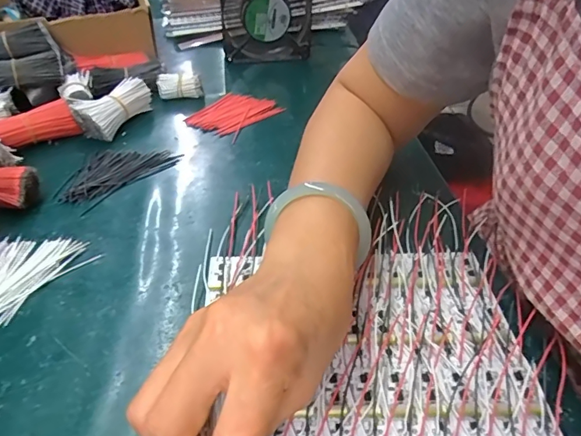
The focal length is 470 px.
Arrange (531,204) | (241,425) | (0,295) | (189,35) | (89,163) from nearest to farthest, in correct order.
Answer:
1. (241,425)
2. (531,204)
3. (0,295)
4. (89,163)
5. (189,35)

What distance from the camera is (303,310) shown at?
0.697 ft

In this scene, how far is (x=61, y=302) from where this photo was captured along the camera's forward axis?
314 mm

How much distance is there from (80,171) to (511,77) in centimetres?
36.7

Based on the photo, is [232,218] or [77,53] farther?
[77,53]

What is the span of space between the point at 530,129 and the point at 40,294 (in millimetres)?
322

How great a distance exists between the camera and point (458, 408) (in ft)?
0.847

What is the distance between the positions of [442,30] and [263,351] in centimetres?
23.7

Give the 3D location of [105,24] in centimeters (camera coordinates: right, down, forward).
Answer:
(-22.6, -23.6, 56.0)

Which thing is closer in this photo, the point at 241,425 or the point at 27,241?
the point at 241,425

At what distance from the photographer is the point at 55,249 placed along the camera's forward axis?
1.153 ft

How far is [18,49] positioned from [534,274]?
54.7 cm

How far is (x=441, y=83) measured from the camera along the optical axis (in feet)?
1.110

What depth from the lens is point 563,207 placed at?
22.7 cm

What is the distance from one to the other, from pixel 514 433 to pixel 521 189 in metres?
0.128

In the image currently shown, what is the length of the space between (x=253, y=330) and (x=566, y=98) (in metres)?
0.177

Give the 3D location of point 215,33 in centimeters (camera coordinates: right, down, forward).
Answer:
(-11.3, -27.6, 69.3)

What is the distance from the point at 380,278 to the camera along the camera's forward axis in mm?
328

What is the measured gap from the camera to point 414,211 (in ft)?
1.306

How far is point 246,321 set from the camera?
0.194m

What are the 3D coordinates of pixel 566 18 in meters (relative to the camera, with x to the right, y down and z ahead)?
(0.128, -0.093, 0.223)

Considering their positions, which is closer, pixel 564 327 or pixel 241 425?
pixel 241 425

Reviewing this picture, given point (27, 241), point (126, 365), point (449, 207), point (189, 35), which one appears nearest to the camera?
point (126, 365)
